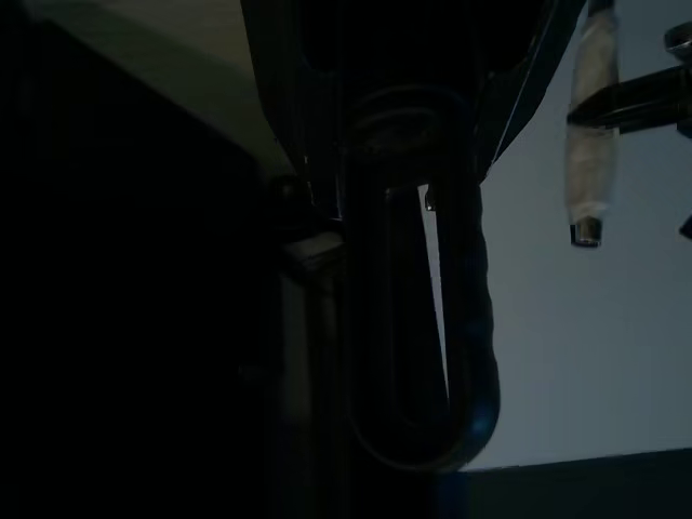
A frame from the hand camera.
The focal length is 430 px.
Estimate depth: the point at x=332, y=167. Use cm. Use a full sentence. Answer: The depth of the point at x=332, y=167 is 7.8 cm.
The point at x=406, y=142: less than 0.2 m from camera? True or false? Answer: True
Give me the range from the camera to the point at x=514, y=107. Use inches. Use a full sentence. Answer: The depth of the point at x=514, y=107 is 2.9 in.
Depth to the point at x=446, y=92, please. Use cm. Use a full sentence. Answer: The estimated depth of the point at x=446, y=92 from the camera is 6.3 cm.
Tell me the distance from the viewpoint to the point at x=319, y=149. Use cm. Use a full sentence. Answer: The camera sees the point at x=319, y=149 at a depth of 7.4 cm.
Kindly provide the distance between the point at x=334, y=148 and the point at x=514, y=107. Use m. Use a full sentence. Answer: Measured in 3D, the distance from the point at x=334, y=148 to the point at x=514, y=107 is 0.032 m.
